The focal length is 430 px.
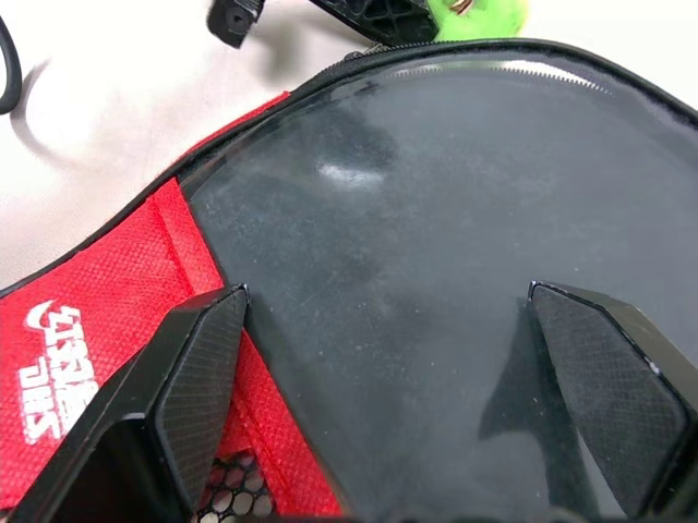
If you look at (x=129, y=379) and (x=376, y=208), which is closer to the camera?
(x=129, y=379)

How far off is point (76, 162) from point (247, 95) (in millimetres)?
68

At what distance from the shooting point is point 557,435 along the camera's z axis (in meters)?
0.091

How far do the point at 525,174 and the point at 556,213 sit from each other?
0.047ft

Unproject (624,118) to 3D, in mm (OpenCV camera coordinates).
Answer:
(91, -47, 139)

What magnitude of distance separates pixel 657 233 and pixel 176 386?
0.130 metres

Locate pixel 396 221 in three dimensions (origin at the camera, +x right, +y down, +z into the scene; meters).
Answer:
(0.014, -0.011, 0.116)

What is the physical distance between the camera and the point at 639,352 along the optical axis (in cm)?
6.6

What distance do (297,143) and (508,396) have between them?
0.299 feet

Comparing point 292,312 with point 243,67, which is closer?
point 292,312

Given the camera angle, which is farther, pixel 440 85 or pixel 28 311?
pixel 440 85

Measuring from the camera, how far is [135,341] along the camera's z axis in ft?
0.316

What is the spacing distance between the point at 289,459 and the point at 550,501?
0.054 m

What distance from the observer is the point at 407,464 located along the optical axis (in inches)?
3.51

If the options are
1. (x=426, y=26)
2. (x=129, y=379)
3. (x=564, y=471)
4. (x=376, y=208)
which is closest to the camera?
(x=129, y=379)

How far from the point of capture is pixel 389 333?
102mm

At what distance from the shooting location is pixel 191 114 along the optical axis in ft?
0.542

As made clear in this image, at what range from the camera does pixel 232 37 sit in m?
0.161

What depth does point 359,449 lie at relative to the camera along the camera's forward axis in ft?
0.294

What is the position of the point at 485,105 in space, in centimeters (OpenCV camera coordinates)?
(4.6, -5.0, 13.8)

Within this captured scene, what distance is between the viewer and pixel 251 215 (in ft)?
0.392

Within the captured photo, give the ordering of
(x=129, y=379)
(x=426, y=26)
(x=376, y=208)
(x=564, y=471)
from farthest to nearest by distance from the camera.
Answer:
(x=426, y=26), (x=376, y=208), (x=564, y=471), (x=129, y=379)
